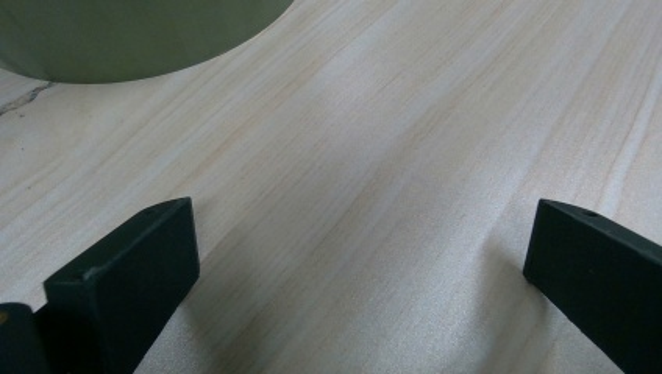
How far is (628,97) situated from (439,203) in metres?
0.088

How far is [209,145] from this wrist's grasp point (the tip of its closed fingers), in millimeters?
55

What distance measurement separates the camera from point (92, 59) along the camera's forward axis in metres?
0.117

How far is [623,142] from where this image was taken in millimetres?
116

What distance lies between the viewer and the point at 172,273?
0.073 m

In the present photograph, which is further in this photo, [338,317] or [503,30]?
[503,30]

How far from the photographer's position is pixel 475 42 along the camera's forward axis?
0.138 metres

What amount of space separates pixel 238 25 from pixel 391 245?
0.331ft

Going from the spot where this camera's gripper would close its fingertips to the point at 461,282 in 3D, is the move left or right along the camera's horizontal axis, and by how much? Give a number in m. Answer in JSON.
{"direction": "right", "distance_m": 0.026}

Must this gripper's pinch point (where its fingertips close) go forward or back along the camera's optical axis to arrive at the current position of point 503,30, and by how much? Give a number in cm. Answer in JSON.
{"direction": "forward", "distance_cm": 2.9}

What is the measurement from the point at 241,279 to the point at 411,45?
110mm

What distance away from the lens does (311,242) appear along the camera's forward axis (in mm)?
99

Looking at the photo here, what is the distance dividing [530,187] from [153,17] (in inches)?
5.26

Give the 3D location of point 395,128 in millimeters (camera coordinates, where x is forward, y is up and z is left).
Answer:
(118, 20, -23)

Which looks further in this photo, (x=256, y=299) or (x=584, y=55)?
(x=584, y=55)

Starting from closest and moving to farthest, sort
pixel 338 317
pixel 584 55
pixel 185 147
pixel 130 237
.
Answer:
pixel 130 237, pixel 338 317, pixel 185 147, pixel 584 55

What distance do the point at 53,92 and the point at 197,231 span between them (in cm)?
8.4

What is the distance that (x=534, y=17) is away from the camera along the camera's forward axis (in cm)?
14.4

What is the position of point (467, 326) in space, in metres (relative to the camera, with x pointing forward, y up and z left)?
(0.089, -0.037, -0.037)

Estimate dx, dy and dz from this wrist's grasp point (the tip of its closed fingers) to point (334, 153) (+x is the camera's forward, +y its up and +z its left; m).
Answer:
(0.001, 0.018, 0.009)

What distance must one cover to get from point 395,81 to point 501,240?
0.068 metres

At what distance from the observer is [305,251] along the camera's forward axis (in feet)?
0.322

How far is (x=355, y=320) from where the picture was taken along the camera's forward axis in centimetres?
9.0

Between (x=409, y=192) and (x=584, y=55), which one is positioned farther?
(x=584, y=55)

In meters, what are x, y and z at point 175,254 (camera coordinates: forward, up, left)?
(0.075, -0.015, 0.034)

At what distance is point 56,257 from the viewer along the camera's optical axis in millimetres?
97

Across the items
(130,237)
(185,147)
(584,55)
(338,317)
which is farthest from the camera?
(584,55)
